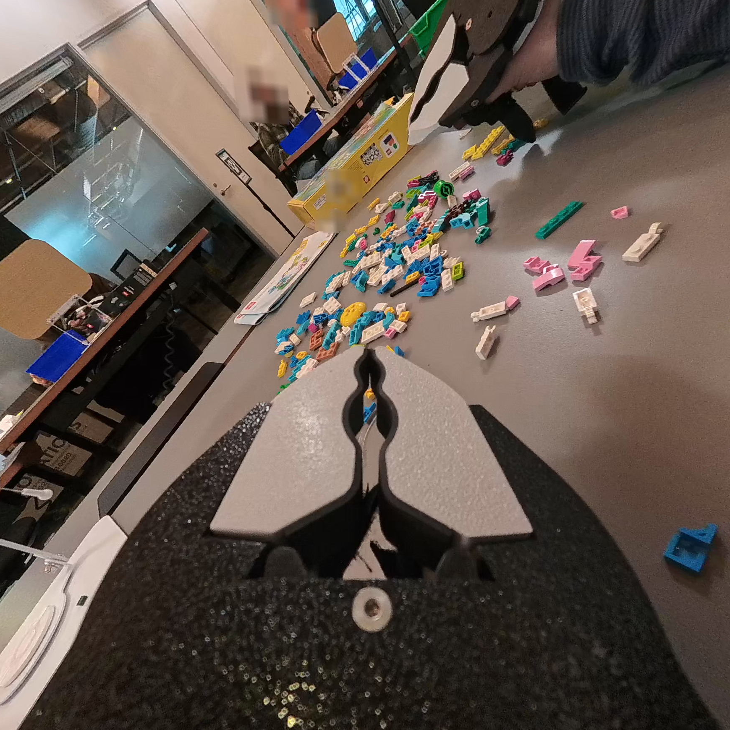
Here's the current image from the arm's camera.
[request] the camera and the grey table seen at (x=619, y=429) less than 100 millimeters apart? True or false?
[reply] False
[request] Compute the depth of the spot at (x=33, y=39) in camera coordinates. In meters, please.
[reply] 2.88 meters
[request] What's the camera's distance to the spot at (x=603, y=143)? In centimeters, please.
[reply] 26 centimeters
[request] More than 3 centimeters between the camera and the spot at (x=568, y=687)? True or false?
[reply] True
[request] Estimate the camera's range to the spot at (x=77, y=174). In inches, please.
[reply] 123 inches
